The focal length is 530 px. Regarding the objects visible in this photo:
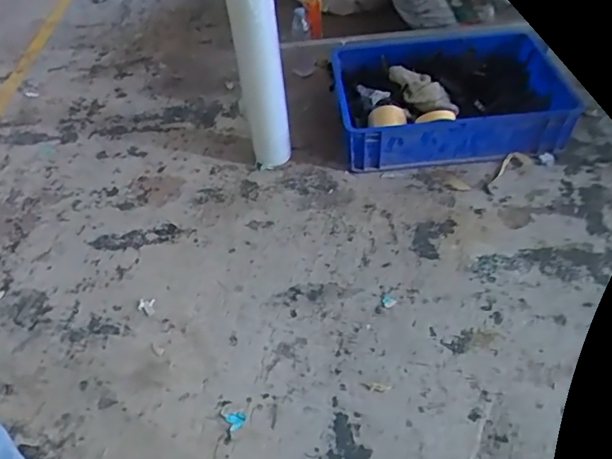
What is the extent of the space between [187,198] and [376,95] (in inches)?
22.16

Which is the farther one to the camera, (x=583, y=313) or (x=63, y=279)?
(x=63, y=279)

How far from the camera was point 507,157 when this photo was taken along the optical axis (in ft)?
4.57

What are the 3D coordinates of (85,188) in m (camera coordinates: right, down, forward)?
(-0.602, -0.112, 1.435)

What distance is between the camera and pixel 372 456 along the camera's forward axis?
3.043 feet

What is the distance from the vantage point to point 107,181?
1450mm

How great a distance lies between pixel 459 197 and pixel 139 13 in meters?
1.64

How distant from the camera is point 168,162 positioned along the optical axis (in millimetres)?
1480

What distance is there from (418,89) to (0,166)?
1.22 metres

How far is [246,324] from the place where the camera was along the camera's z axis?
3.671 ft

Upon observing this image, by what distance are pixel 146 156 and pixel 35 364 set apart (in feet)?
2.12

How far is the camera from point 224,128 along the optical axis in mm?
1563

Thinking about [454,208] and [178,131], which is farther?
[178,131]

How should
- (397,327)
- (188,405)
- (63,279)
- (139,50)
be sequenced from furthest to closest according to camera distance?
(139,50) > (63,279) > (397,327) > (188,405)

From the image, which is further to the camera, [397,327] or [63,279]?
[63,279]

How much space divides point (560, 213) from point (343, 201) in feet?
1.72

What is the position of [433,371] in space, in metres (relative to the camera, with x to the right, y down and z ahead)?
(0.245, 0.274, 1.027)

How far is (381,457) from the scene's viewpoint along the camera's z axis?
926 mm

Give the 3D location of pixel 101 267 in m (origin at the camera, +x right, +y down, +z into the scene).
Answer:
(-0.484, 0.091, 1.248)

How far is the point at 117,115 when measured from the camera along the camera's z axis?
5.402 feet

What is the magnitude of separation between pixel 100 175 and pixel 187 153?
0.25 m

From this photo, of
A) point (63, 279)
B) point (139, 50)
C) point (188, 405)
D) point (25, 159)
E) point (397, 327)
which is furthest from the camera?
point (139, 50)

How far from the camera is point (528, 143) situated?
4.565 ft
